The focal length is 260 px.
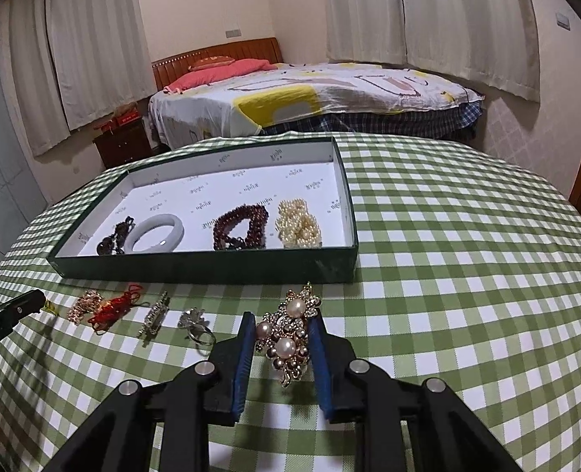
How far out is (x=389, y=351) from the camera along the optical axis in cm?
13.5

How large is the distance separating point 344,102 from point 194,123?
49.7 cm

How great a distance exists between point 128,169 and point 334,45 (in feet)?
6.964

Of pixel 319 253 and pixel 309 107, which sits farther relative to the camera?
pixel 309 107

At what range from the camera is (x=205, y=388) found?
64 mm

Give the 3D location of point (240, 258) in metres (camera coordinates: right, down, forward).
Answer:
(-0.033, 0.015, 0.168)

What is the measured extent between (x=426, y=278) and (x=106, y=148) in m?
2.354

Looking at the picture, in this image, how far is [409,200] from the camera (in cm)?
25.5

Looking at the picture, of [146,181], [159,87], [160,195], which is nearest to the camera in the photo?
[160,195]

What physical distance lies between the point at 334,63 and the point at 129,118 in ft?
5.942

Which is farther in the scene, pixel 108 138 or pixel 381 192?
pixel 108 138

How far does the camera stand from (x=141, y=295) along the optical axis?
18.9cm

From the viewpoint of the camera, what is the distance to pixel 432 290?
164 millimetres

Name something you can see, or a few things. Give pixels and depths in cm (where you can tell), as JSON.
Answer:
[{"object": "tray", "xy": [204, 269], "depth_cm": 18.0}, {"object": "red bead bracelet", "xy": [240, 232]}, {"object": "pearl bracelet", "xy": [298, 230]}, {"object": "pearl brooch", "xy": [290, 338], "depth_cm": 11.3}]

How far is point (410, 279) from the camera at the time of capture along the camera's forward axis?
17.4 centimetres

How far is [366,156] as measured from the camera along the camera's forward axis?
0.338 m

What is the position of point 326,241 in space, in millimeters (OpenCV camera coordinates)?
(30, 5, 213)

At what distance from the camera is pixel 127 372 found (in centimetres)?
13.3
